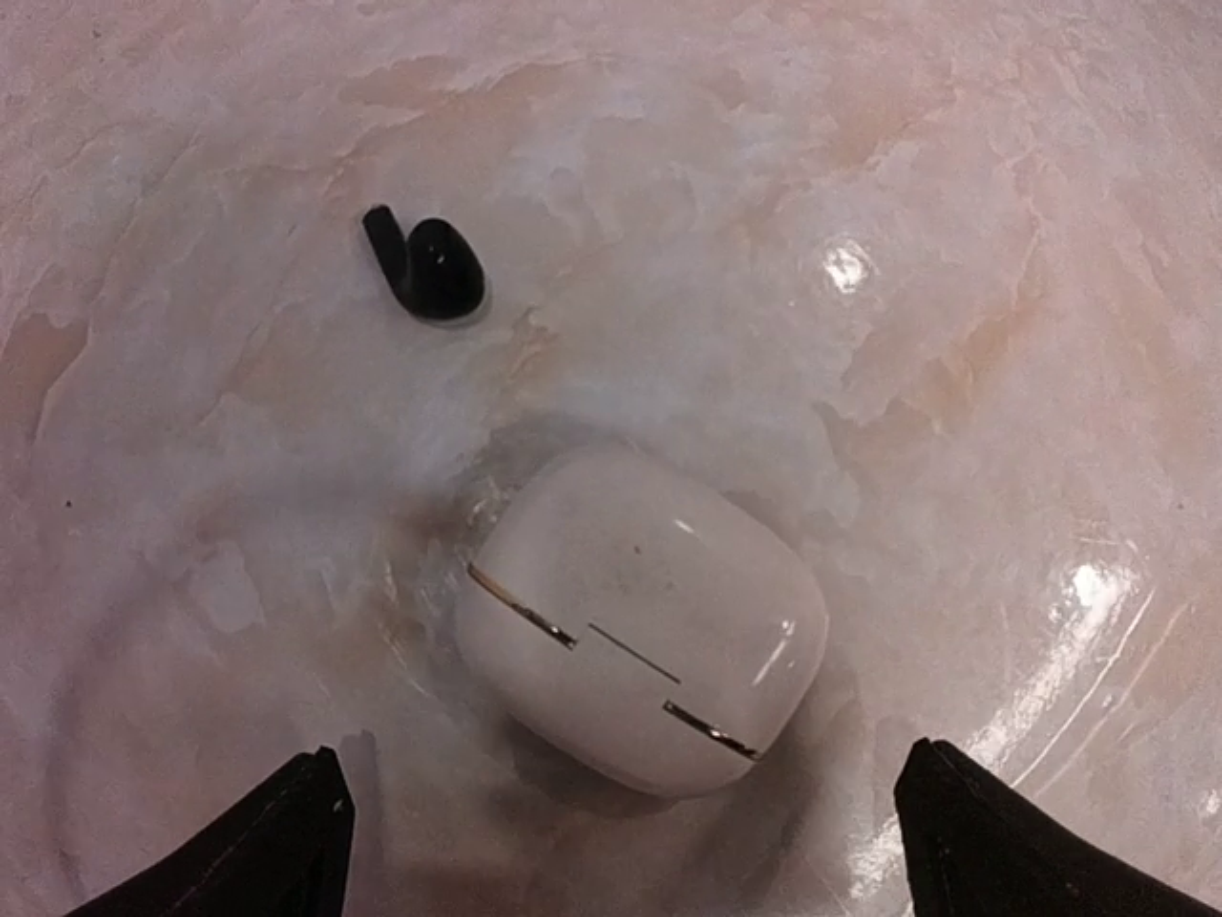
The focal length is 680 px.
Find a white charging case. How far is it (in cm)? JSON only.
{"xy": [638, 621], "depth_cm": 9.0}
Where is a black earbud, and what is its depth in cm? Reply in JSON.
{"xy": [434, 276], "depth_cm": 11.0}
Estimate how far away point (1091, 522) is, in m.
0.119
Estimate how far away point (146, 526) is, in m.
0.112
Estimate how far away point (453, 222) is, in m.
0.124
